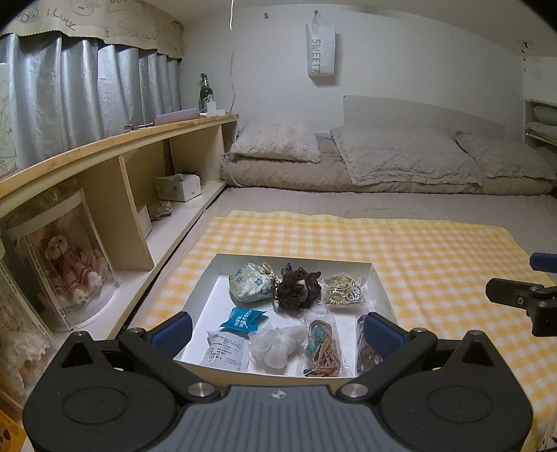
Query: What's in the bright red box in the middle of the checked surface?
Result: The box in the middle is white rather than red, and it holds several small items, many of them in clear plastic bags.
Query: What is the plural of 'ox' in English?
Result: Oxen
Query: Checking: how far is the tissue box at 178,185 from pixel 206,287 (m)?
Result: Approximately 0.541 m.
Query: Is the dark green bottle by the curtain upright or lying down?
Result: Upright
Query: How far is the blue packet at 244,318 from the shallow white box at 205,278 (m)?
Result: Approximately 0.116 m.
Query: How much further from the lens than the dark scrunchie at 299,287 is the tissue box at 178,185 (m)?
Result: Approximately 0.424 m.
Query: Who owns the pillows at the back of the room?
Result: I can't tell from the photo who owns the pillows.
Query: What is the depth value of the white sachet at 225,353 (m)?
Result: Approximately 0.326 m.
